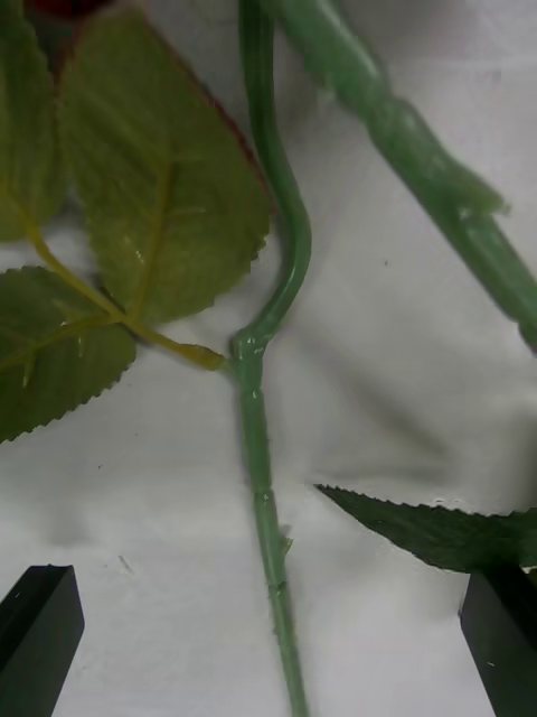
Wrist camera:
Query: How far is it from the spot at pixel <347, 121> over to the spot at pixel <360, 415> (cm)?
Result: 6.5
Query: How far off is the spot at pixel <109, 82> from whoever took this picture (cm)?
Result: 6.5
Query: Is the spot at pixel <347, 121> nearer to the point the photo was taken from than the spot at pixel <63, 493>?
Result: Yes.
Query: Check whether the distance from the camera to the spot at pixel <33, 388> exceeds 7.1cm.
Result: Yes.
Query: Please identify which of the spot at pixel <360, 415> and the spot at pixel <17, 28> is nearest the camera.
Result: spot at pixel <17, 28>
